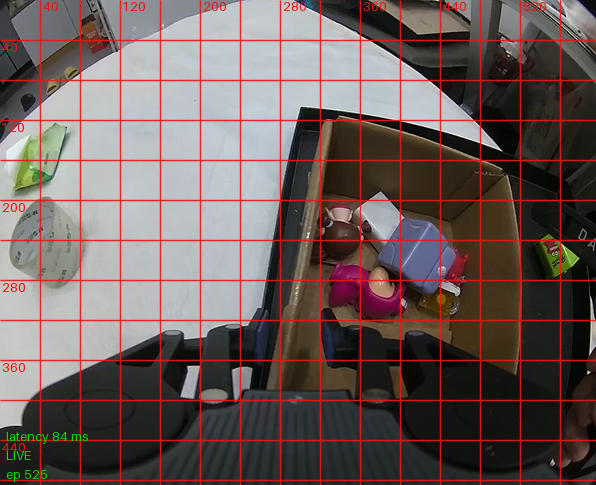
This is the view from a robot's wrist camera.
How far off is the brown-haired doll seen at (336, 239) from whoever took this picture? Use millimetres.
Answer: roughly 201 mm
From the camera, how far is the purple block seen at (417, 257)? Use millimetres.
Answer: roughly 174 mm
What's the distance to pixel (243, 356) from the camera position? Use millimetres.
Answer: roughly 96 mm
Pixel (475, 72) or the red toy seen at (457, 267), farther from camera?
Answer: pixel (475, 72)
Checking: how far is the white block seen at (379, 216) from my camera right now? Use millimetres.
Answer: roughly 215 mm
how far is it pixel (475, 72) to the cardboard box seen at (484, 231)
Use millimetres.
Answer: roughly 437 mm
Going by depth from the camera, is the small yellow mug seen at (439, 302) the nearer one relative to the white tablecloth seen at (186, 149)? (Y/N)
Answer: Y
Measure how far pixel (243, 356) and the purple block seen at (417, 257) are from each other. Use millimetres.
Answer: roughly 132 mm
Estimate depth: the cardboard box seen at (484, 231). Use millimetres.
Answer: roughly 183 mm
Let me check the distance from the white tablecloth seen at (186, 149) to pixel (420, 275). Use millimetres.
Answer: roughly 257 mm
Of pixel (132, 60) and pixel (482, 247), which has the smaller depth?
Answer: pixel (482, 247)
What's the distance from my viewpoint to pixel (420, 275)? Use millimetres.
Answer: roughly 176 mm
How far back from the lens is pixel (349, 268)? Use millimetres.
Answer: roughly 201 mm
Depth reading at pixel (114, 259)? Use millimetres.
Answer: roughly 225 mm
